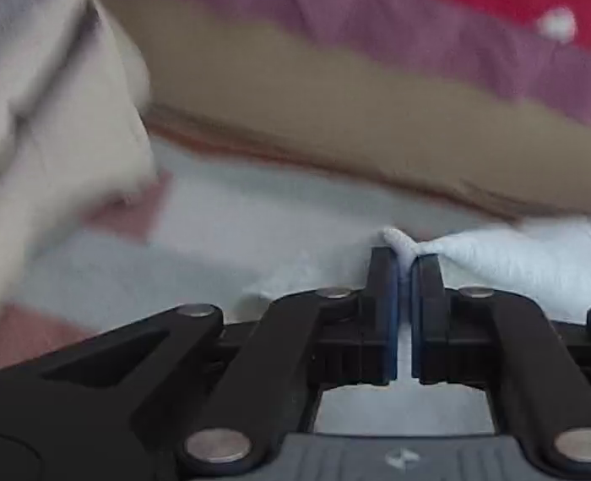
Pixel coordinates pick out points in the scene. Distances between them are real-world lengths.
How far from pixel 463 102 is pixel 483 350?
318 mm

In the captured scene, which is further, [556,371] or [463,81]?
[463,81]

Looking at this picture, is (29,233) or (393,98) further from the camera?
(393,98)

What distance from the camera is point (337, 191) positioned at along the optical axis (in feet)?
1.299

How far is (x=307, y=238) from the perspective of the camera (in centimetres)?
35.3

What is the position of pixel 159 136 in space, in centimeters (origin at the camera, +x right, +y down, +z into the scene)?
(-8.8, -6.4, 39.6)

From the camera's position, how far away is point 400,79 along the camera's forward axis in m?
0.382

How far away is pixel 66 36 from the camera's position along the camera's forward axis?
253mm

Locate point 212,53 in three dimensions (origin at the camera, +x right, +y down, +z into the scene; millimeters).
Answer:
(-55, -116, 387)

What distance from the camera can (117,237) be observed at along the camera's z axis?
315 mm

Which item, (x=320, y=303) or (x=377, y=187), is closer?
(x=320, y=303)

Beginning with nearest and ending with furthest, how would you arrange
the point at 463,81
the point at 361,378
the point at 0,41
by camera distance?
the point at 361,378, the point at 0,41, the point at 463,81

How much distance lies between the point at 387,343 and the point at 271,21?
1.006 ft

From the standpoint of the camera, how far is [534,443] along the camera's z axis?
6.4 centimetres

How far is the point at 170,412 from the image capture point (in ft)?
0.266

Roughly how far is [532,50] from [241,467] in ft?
1.174

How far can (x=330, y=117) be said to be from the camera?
404 mm

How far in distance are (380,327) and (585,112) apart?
0.338m

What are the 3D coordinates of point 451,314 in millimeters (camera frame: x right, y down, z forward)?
(27, 13, 108)

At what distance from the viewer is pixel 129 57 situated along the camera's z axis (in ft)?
1.124

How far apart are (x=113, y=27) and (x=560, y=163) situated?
0.994 ft

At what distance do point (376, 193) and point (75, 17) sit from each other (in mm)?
220

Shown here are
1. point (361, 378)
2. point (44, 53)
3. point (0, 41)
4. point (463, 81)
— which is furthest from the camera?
point (463, 81)
